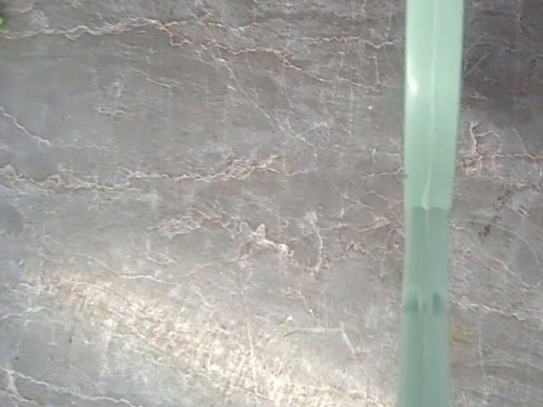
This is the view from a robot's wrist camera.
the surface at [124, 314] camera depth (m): 0.30
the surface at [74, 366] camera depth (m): 0.31
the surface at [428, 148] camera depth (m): 0.09
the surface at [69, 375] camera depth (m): 0.31
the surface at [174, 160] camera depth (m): 0.29
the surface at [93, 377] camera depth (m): 0.31
